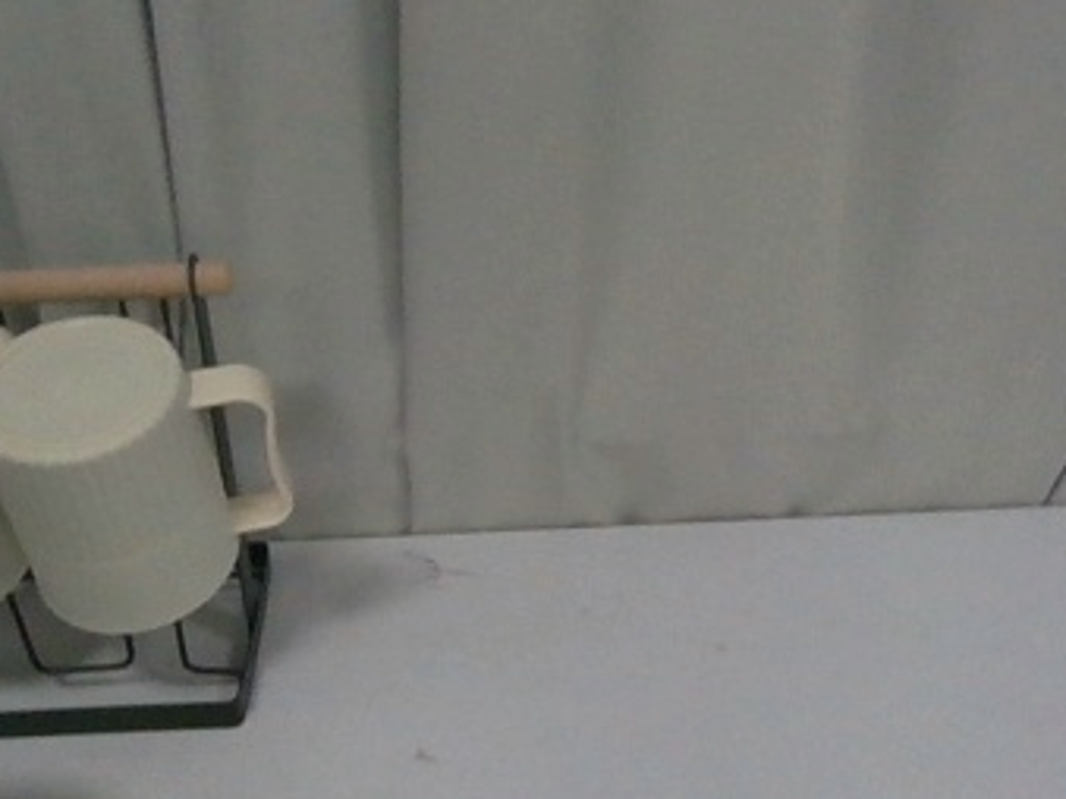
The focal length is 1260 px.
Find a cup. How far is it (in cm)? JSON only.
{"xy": [83, 413], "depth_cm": 42.4}
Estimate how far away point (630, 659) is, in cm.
54.9
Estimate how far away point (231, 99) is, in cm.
49.9
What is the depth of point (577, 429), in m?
0.601
